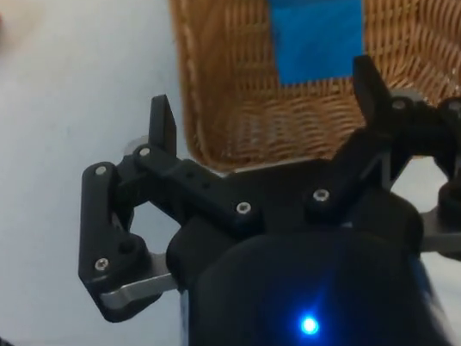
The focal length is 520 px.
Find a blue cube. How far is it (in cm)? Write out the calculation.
Location: (317, 2)
Edges: (273, 30), (362, 17)
Size in the image = √((362 - 273)² + (30 - 17)²) = 90 px
Physical size ≈ 4.8 cm
Distance from the camera = focal length · physical size / size in the image = 520 · 4.8 / 90 = 27.7 cm
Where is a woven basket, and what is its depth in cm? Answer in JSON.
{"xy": [244, 120], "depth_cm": 39.0}
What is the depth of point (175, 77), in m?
0.400
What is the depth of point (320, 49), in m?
0.302
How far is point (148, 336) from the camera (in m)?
0.663
